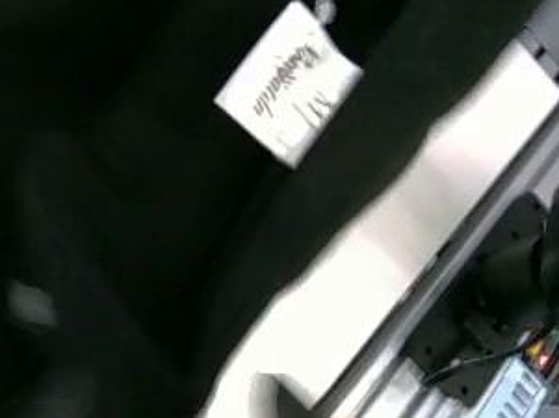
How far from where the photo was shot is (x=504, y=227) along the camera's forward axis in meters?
0.61

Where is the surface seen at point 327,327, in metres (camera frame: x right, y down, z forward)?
(0.033, 0.084, 0.514)

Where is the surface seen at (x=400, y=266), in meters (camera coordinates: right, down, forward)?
(0.090, 0.045, 0.563)

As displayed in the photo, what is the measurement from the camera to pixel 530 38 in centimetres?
75.1

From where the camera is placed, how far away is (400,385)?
0.52 m

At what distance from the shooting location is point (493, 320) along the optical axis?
1.849ft

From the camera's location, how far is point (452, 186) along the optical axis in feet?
2.02

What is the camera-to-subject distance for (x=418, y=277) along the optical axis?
57.1cm

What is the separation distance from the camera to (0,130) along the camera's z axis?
15.97 inches

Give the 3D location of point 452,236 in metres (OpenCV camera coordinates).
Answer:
(0.136, 0.024, 0.602)

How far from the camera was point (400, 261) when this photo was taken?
1.853 ft

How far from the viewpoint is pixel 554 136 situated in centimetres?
69.0
